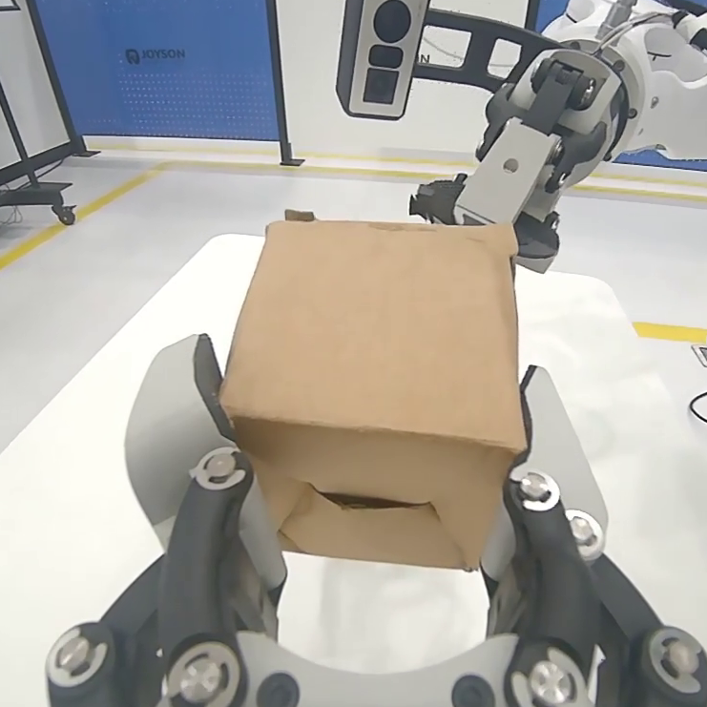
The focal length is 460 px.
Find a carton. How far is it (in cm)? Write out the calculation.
Location: (378, 361)
Endpoints: (222, 387), (519, 398)
Apparent size = sqrt((519 - 222)^2 + (398 - 387)^2) = 297 px
Real size: about 6.5 cm
Distance = focal length * real size / apparent size = 460 * 6.5 / 297 = 10.1 cm
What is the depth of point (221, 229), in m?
2.217
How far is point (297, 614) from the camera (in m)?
0.275
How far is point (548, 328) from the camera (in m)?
0.551
